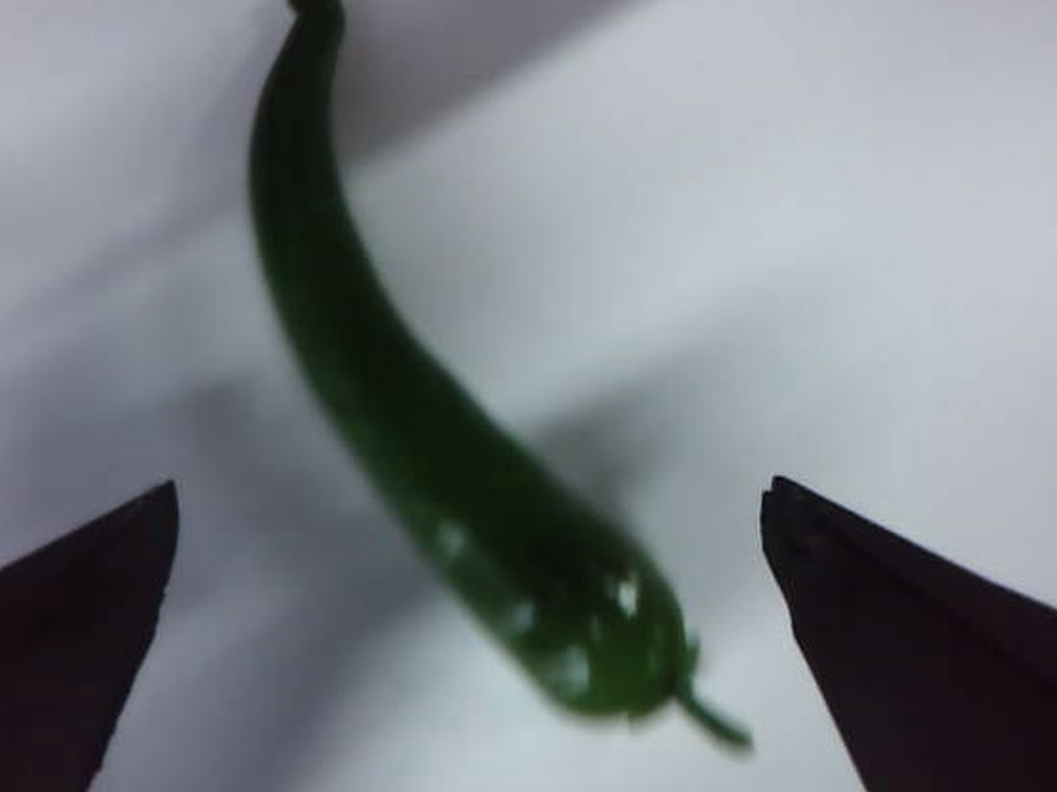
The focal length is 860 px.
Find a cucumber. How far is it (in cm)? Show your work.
Pixel: (443, 430)
Edges: (263, 82), (619, 718)
Size in the image = √((619 - 263)² + (718 - 82)²) = 729 px
Physical size ≈ 14.6 cm
Depth = focal length × physical size / size in the image = 860 × 14.6 / 729 = 17.2 cm
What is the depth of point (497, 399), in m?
0.196
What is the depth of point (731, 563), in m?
0.197
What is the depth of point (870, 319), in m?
0.207
